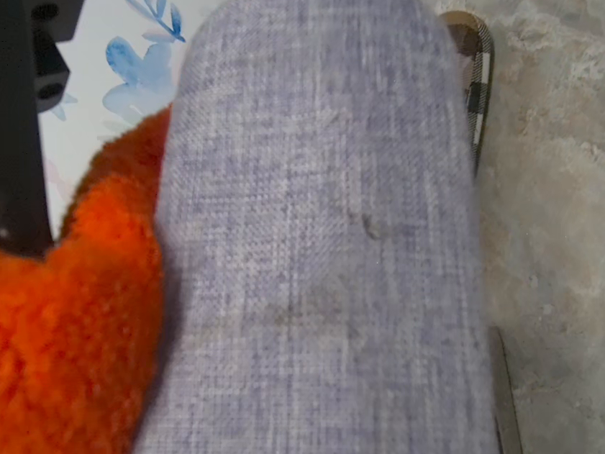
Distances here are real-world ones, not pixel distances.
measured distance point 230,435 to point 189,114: 5.0 cm
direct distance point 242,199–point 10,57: 4.8 cm
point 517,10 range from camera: 28.3 cm
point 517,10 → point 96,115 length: 50.7 cm
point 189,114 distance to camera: 8.5 cm
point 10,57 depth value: 8.6 cm
